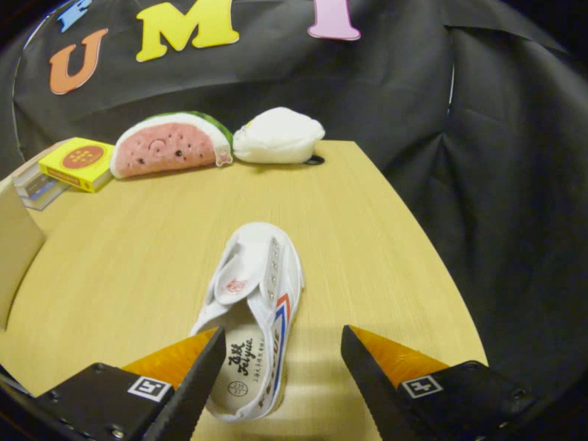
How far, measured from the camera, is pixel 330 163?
20.32 inches

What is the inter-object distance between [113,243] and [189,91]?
0.585 meters

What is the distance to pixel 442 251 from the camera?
730mm

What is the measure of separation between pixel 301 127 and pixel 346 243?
288 mm

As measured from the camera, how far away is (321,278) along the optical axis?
248 mm

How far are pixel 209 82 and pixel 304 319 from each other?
2.472ft

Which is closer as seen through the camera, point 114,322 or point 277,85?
point 114,322

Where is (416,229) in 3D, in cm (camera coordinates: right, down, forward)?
(18.2, 1.4, 32.3)

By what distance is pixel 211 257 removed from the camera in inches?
10.85

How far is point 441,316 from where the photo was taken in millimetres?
189

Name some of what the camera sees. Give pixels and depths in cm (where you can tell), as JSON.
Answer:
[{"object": "white shoe", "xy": [252, 318]}, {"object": "watermelon-slice plush", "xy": [171, 145], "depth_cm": 43.2}, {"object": "yellow carton", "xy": [78, 164]}, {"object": "worktop", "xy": [371, 252], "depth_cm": 28.2}, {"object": "white plush", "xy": [278, 136], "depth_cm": 43.8}]

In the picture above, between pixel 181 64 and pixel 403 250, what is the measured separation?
0.813m

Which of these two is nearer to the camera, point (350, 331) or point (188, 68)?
point (350, 331)

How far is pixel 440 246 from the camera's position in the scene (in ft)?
2.448

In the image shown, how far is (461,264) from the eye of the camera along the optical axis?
0.619 meters

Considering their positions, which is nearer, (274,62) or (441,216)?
(274,62)

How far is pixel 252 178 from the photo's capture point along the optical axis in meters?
0.458

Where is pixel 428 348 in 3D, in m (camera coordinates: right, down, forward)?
(0.122, 0.131, 0.160)
